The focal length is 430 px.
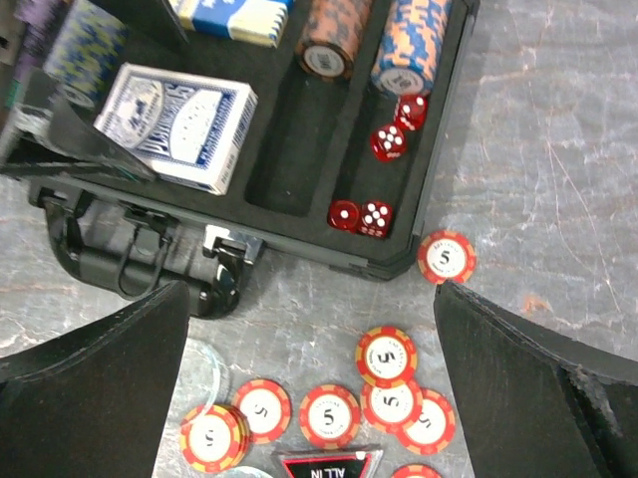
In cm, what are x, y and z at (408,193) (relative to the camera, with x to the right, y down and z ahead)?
(5.4, -2.7, 26.0)

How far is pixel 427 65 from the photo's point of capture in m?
0.26

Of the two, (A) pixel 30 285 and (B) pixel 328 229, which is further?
(A) pixel 30 285

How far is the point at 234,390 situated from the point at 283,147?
16.6cm

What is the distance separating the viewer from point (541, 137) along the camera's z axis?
0.32 metres

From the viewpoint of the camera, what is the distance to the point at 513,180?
0.31m

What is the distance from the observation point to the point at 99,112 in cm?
27.6

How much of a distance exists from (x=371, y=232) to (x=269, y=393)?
0.12 metres

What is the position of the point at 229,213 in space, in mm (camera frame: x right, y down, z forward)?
(-53, -15, 257)

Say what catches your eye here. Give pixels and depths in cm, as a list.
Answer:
- case handle [135, 263]: 28.4 cm

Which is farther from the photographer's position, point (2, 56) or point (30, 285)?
point (30, 285)

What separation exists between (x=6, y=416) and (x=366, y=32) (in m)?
0.28

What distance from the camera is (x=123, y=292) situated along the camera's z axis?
0.914ft

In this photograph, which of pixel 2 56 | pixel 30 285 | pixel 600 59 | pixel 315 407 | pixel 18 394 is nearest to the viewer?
pixel 18 394

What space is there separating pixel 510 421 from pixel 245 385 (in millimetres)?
218

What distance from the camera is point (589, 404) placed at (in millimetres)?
66

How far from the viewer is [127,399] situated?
99 millimetres

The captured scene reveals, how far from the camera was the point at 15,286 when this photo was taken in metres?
0.31
